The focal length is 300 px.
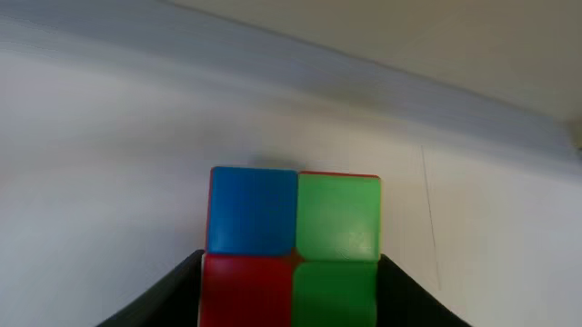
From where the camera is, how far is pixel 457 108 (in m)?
0.236

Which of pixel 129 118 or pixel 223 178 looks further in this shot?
pixel 129 118

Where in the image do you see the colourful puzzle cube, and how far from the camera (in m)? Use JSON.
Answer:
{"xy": [293, 218], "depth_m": 0.090}

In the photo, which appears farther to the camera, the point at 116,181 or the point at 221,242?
the point at 116,181

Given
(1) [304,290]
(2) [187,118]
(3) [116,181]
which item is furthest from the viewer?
(2) [187,118]

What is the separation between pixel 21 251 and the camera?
0.117 meters

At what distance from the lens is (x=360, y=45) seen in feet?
0.675

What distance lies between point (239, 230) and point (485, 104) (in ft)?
0.824

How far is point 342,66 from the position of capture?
0.697 ft

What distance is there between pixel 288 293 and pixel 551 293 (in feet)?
0.674

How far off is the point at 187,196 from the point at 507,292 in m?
0.198

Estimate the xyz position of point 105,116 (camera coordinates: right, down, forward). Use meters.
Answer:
(-0.092, -0.025, 0.148)

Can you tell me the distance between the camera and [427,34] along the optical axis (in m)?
0.193

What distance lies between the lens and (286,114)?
0.183 meters

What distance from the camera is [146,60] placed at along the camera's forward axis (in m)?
0.168

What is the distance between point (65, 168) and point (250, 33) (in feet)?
0.438

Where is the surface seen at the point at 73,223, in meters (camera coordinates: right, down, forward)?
(-0.092, 0.025, 0.126)

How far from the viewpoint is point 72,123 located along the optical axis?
0.467 feet
